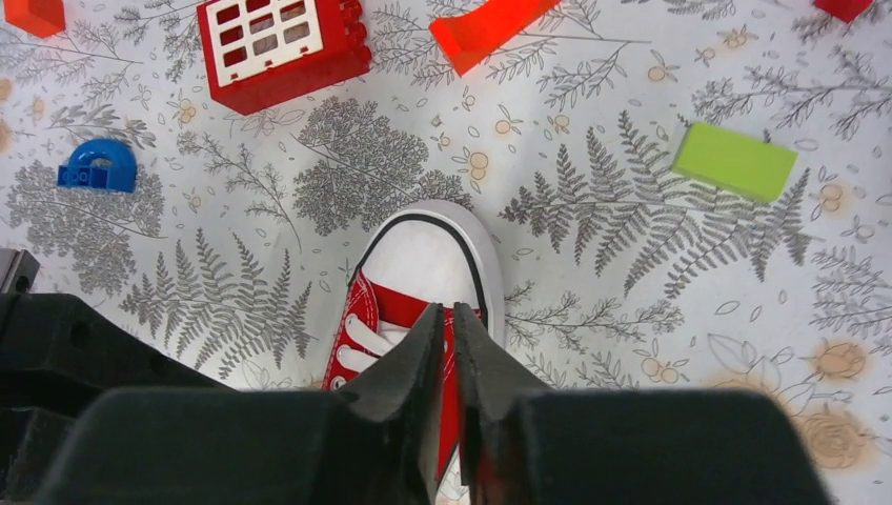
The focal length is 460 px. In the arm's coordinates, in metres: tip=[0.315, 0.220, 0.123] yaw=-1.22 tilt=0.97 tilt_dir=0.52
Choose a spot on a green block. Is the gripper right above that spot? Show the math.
Green block: at (723, 158)
Spot straight below the gripper: (500, 303)
Gap right in the image ~ 0.117 m
Gap up in the image ~ 0.073 m
Image right, in the arm's axes = (cos(yaw), sin(yaw)) = (cos(-1.22), sin(-1.22)) = (0.344, -0.939)
Image up, in the arm's axes = (-sin(yaw), cos(yaw)) = (0.939, 0.344)
Move = gap right * image right + gap up * image up = 0.117 * (0.344, -0.939) + 0.073 * (0.939, 0.344) = (0.109, -0.085) m
Target = tip + move = (0.315, 0.220) + (0.109, -0.085) = (0.424, 0.135) m
Length of the move = sqrt(0.109**2 + (-0.085)**2) = 0.138 m
Lined up (within 0.02 m)? 0.138 >= 0.02, so no
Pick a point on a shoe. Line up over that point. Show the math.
Shoe: at (428, 263)
Spot straight below the gripper: (500, 303)
Gap right in the image ~ -0.028 m
Gap up in the image ~ 0.021 m
Image right, in the arm's axes = (cos(yaw), sin(yaw)) = (cos(-1.22), sin(-1.22)) = (0.344, -0.939)
Image up, in the arm's axes = (-sin(yaw), cos(yaw)) = (0.939, 0.344)
Move = gap right * image right + gap up * image up = -0.028 * (0.344, -0.939) + 0.021 * (0.939, 0.344) = (0.010, 0.034) m
Target = tip + move = (0.315, 0.220) + (0.010, 0.034) = (0.325, 0.254) m
Length of the move = sqrt(0.010**2 + 0.034**2) = 0.035 m
Lined up before moving (within 0.02 m)? 0.035 >= 0.02, so no
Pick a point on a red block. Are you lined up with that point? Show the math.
Red block: at (283, 46)
Spot straight below the gripper: (500, 303)
Gap right in the image ~ -0.121 m
Gap up in the image ~ 0.153 m
Image right, in the arm's axes = (cos(yaw), sin(yaw)) = (cos(-1.22), sin(-1.22)) = (0.344, -0.939)
Image up, in the arm's axes = (-sin(yaw), cos(yaw)) = (0.939, 0.344)
Move = gap right * image right + gap up * image up = -0.121 * (0.344, -0.939) + 0.153 * (0.939, 0.344) = (0.102, 0.166) m
Target = tip + move = (0.315, 0.220) + (0.102, 0.166) = (0.417, 0.386) m
Length of the move = sqrt(0.102**2 + 0.166**2) = 0.195 m
Lined up (within 0.02 m)? 0.195 >= 0.02, so no
